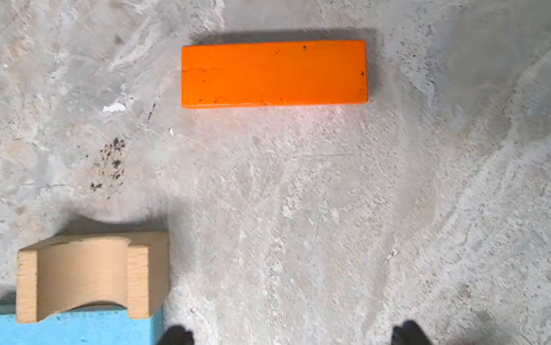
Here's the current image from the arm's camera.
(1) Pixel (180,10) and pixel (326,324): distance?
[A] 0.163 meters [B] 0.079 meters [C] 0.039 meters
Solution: A
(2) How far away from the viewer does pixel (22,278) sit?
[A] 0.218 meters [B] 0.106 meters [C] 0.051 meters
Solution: A
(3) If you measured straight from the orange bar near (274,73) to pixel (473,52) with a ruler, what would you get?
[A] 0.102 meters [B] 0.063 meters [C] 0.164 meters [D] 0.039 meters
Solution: A
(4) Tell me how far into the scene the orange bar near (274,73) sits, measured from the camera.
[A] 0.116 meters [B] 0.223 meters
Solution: B
